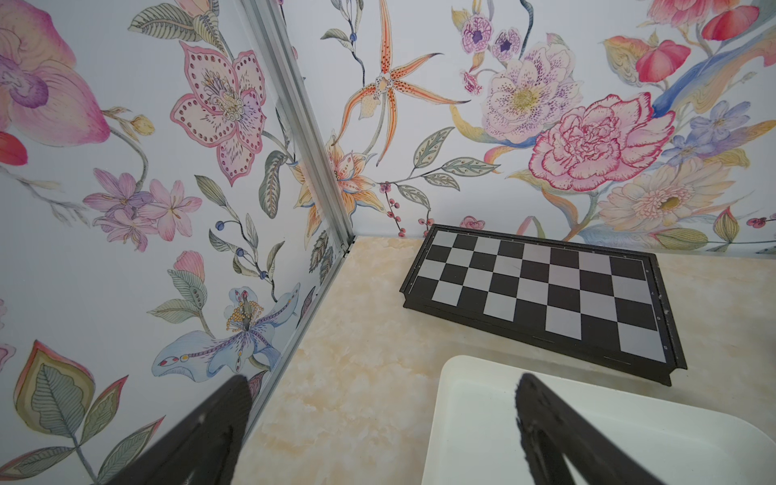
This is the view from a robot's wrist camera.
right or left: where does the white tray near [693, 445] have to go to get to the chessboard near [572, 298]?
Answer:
Left.
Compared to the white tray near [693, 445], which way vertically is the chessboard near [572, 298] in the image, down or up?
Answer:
Up.
